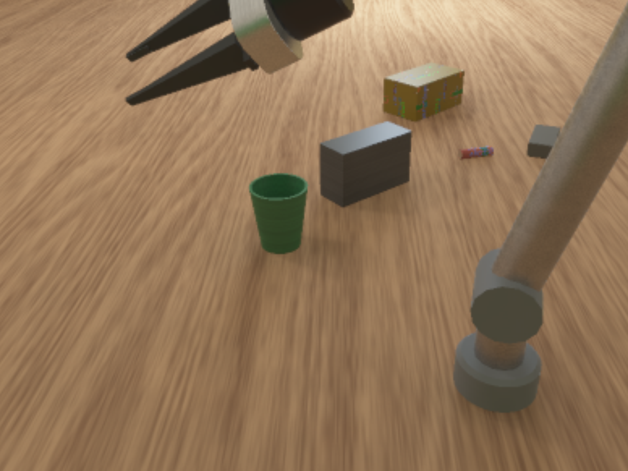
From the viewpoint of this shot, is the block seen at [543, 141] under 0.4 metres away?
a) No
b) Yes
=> a
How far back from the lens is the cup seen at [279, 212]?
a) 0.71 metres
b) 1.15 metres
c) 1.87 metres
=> a
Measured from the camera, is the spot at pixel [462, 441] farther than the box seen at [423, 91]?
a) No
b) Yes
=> a
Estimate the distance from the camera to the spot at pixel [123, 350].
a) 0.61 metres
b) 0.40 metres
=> a
